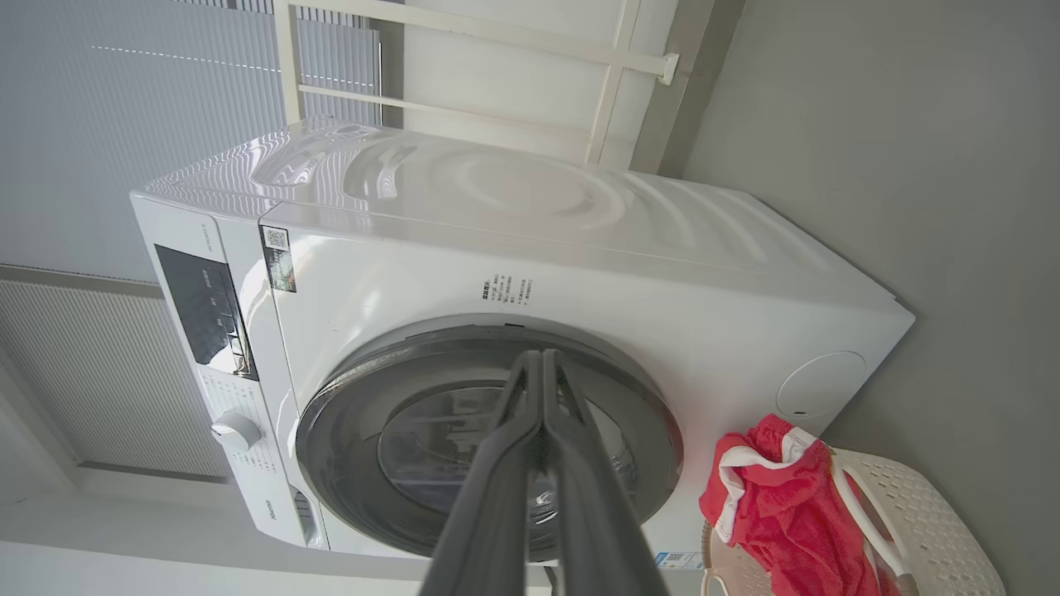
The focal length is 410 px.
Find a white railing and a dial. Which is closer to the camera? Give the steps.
White railing: pixel (613, 58), depth ≈ 111.7 cm
Dial: pixel (236, 431), depth ≈ 51.1 cm
Depths: 51.1 < 111.7
Answer: dial
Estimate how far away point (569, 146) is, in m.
1.242
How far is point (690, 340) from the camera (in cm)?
42.4
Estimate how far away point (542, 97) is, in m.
1.184
